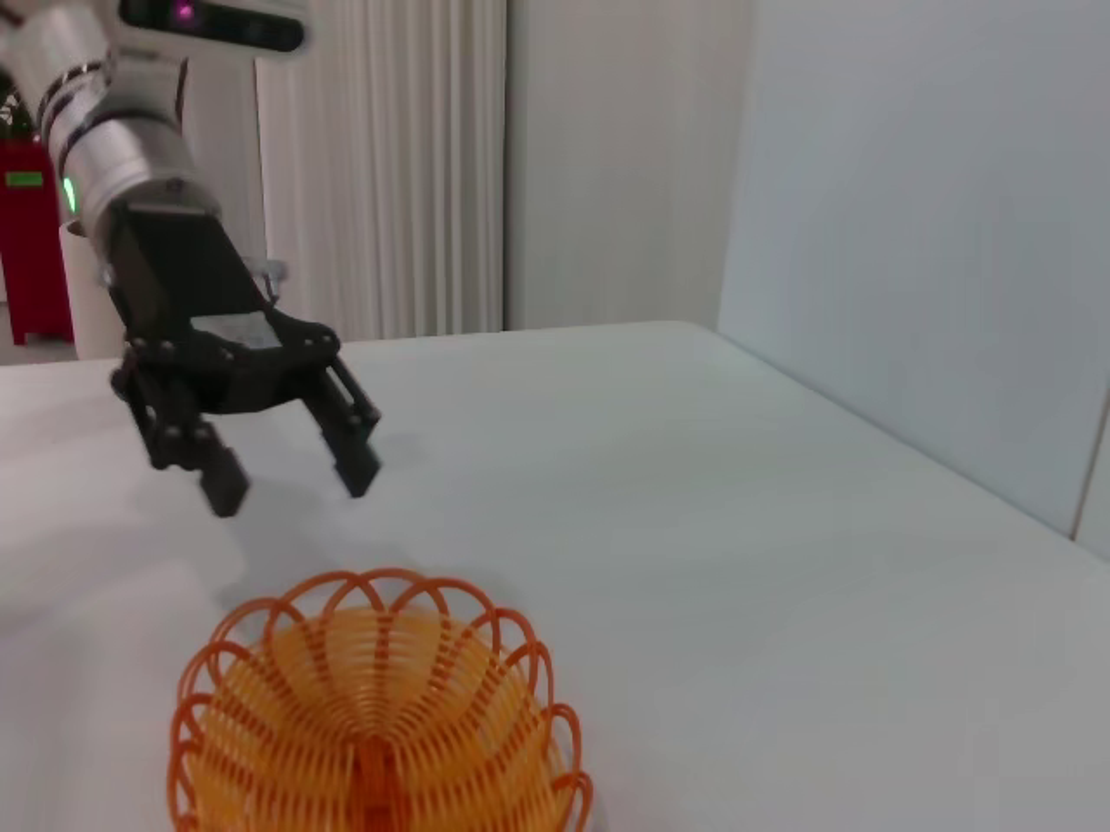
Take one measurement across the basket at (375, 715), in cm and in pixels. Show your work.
Actual size: about 13.9 cm
Edge pixels: (179, 701), (554, 701)
Size in pixels = 554 - 179 = 375 px
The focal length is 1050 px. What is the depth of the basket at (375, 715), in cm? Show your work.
Distance = focal length * actual size / size in pixels = 1050 * 13.9 / 375 = 38.9 cm
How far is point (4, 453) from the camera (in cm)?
62.5
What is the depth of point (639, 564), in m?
0.52
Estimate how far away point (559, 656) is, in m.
0.44
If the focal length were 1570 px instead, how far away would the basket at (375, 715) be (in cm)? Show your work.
Distance = focal length * actual size / size in pixels = 1570 * 13.9 / 375 = 58.2 cm
